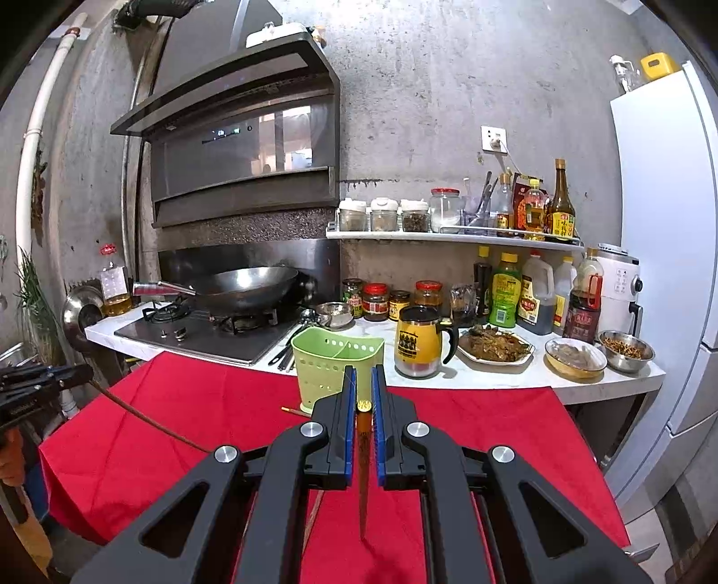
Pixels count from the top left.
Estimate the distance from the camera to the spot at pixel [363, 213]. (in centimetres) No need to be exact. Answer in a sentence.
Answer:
That's 78 cm.
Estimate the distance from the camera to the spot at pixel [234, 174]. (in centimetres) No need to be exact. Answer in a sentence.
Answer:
That's 83 cm.
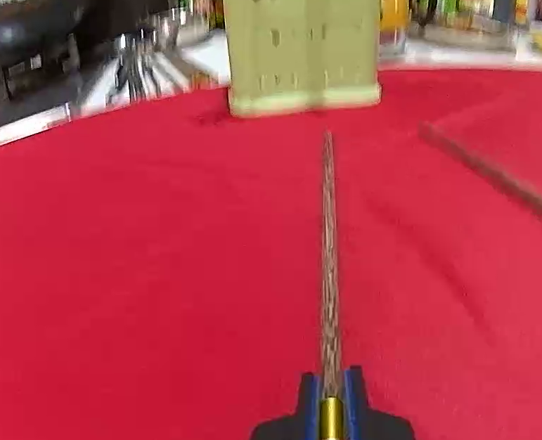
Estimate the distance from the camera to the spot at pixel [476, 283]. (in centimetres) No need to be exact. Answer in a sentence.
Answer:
That's 18 cm.
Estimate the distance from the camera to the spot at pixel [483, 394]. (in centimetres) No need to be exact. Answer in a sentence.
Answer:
That's 14 cm.
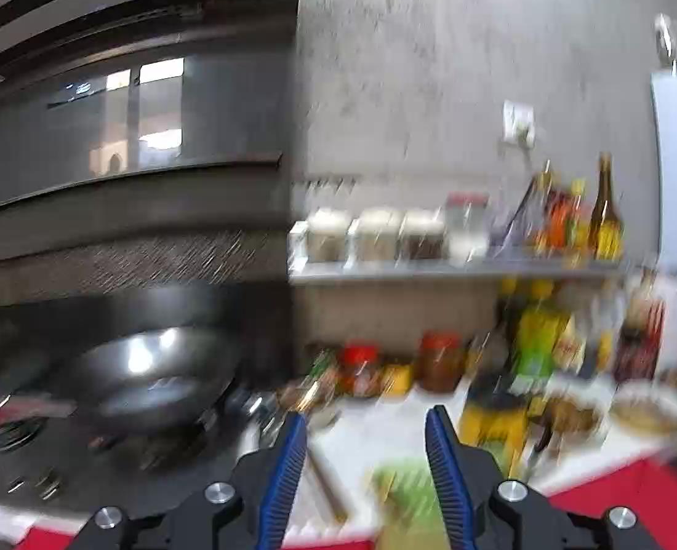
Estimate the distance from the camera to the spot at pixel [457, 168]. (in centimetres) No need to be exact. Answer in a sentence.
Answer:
That's 78 cm.
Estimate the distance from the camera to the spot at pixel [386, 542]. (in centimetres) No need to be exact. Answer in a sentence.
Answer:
That's 27 cm.
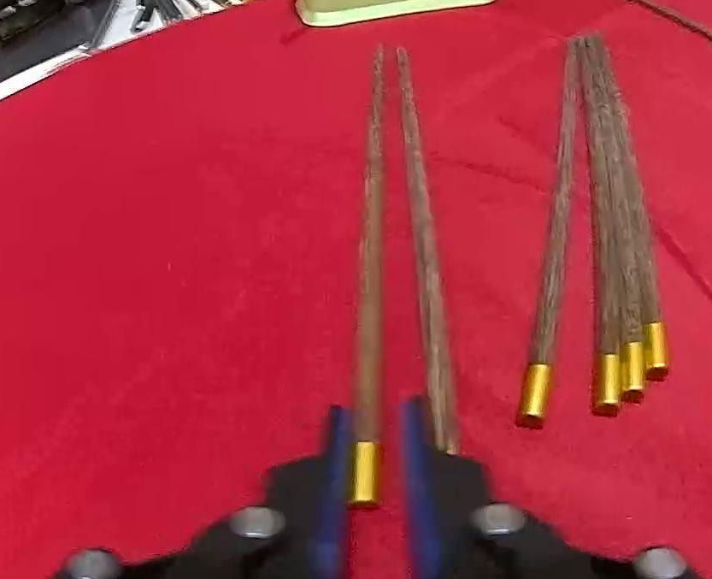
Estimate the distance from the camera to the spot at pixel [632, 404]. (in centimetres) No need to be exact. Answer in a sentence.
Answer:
That's 13 cm.
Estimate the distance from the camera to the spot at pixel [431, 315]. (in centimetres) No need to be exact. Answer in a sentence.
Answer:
That's 15 cm.
